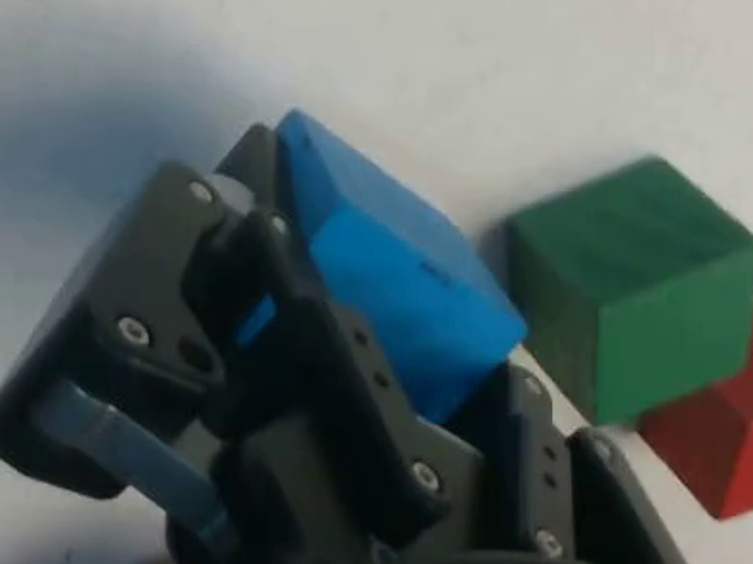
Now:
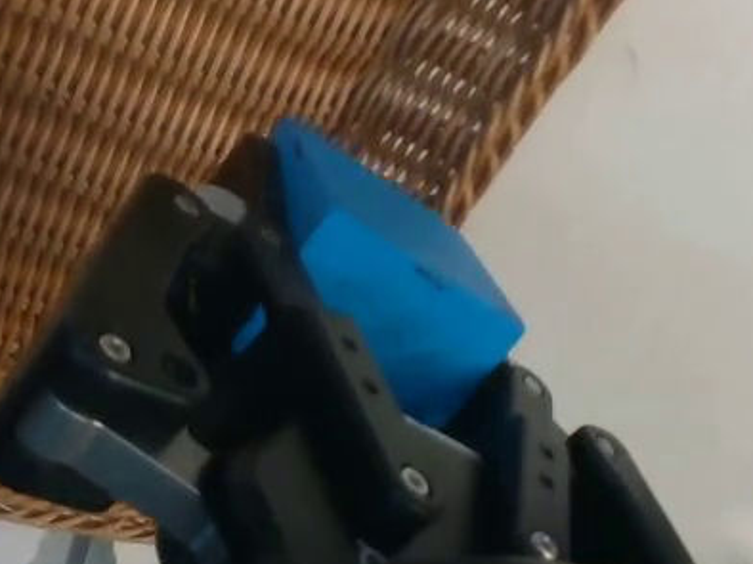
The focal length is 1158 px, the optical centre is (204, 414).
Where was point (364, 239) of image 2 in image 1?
moved
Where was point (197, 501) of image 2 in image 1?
moved
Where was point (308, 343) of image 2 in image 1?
moved
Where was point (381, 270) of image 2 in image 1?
moved
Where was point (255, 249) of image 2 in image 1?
moved
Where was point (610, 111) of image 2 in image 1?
out of view
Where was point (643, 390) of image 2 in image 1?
out of view
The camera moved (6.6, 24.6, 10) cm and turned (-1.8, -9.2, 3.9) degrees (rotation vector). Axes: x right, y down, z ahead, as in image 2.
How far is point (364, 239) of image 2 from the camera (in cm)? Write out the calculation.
Same point in image 1: it moved, so can't triangulate
Depth ≈ 19.3 cm
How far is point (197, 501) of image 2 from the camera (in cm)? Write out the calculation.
Same point in image 1: it moved, so can't triangulate
Depth ≈ 14.3 cm
